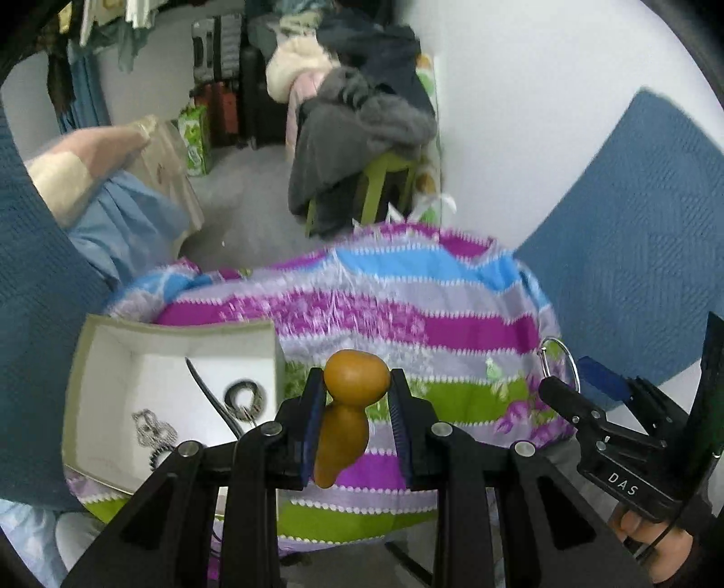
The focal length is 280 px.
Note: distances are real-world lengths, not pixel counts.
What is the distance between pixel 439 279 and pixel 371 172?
1.292 ft

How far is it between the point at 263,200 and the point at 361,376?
1200 millimetres

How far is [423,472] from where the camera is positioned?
65 millimetres

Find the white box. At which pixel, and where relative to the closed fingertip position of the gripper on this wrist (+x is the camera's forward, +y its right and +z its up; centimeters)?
(181, 334), offset (11.1, -17.6, 0.3)

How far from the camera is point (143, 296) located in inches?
12.03

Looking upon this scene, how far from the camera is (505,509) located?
0.170 ft

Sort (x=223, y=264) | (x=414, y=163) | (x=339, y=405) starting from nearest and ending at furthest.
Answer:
(x=339, y=405), (x=414, y=163), (x=223, y=264)

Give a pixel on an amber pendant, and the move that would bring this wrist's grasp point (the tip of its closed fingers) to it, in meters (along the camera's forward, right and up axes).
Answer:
(351, 407), offset (-0.015, -0.002, -0.011)

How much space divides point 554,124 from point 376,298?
0.499 m

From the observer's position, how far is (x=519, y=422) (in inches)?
13.14

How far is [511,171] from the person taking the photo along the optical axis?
52.6 centimetres

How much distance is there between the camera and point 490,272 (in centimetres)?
46.1

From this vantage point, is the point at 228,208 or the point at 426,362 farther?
the point at 228,208

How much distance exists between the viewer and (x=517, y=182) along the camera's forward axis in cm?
51.6

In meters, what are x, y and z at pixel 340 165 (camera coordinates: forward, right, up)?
(0.663, -0.040, 0.358)

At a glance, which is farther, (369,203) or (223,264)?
(223,264)

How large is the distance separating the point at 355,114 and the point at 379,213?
0.321 metres

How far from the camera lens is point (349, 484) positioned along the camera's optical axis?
0.268 metres

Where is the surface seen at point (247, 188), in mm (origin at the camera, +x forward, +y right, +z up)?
(1159, -508, 536)
